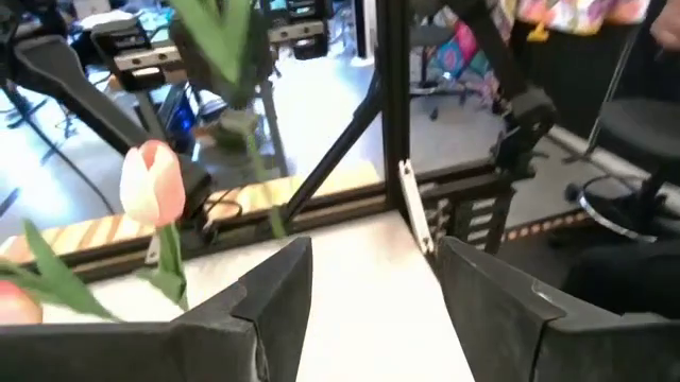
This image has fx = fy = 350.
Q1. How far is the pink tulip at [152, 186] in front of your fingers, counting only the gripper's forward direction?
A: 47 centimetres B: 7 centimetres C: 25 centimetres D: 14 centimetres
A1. B

